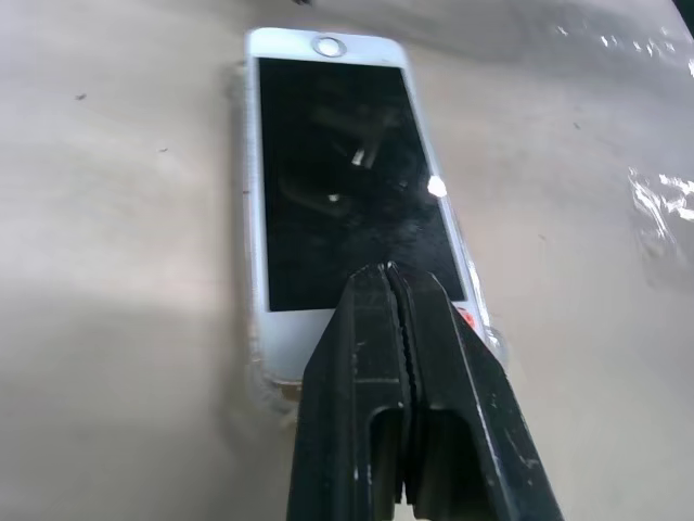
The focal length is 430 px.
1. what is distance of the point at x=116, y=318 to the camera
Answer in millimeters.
It's roughly 98 mm from the lens.
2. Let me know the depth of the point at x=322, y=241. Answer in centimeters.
Looks like 11 cm.
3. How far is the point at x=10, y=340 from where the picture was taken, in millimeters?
91 mm, roughly.
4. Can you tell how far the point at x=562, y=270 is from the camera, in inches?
The camera is 5 in from the point at x=562, y=270.
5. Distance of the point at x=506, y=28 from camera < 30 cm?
Yep
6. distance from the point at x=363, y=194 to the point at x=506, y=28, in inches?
The distance is about 6 in.
